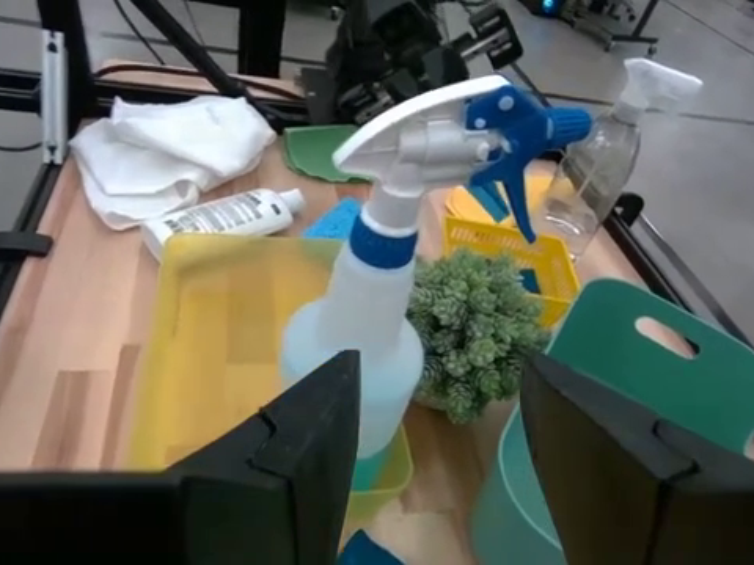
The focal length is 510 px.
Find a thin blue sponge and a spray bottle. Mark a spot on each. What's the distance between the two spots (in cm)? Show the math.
Thin blue sponge: pixel (333, 226), depth ≈ 59.4 cm
Spray bottle: pixel (599, 164), depth ≈ 59.1 cm
Gap across the image ≈ 31.5 cm
Depth gap = 59.4 - 59.1 = 0.3 cm
Total distance = √(gap across the image² + depth gap²) = √(31.5² + 0.3²) = 31.5 cm
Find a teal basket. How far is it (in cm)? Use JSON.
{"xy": [713, 391], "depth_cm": 46.9}
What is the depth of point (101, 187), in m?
0.572
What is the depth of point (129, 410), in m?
0.408
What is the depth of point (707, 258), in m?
2.543
